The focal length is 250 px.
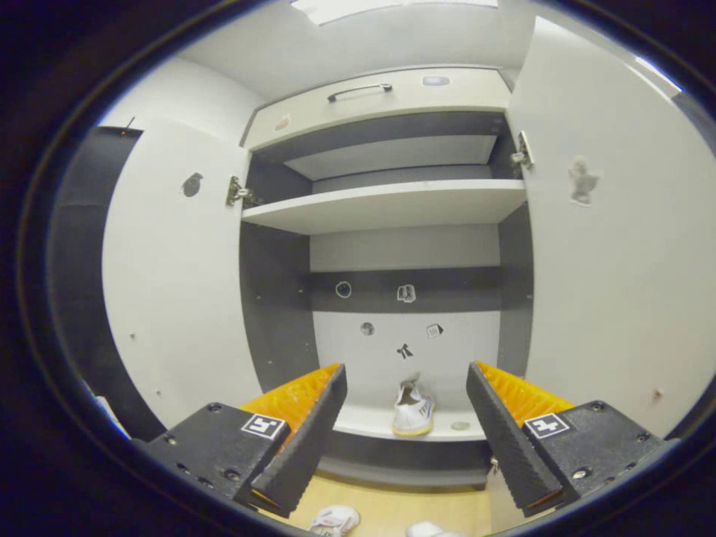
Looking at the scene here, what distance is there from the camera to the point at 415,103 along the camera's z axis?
0.280 m

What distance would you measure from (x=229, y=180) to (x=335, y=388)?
41.0 cm

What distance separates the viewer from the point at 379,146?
435 mm

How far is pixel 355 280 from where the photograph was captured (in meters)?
0.596

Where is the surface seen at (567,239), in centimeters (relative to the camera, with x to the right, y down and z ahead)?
(20.1, -3.5, 16.3)

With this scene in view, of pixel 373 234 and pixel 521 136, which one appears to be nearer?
pixel 521 136

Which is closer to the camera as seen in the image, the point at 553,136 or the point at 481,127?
the point at 553,136

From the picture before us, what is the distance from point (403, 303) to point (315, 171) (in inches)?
17.32

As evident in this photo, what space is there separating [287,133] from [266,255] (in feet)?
0.912

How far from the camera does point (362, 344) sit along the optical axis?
587 millimetres

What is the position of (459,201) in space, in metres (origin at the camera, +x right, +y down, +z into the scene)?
(0.149, -0.118, 0.323)

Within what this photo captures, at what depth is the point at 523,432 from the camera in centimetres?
5.3

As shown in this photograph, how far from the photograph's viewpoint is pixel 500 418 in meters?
0.071

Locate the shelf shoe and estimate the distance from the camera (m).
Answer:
(413, 409), 0.311 m

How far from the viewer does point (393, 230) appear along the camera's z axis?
56.7cm

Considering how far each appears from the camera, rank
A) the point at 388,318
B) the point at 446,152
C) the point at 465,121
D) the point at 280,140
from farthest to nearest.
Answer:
the point at 388,318 > the point at 446,152 > the point at 280,140 > the point at 465,121

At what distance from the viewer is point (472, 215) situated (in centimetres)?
41.2

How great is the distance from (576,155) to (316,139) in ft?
1.349
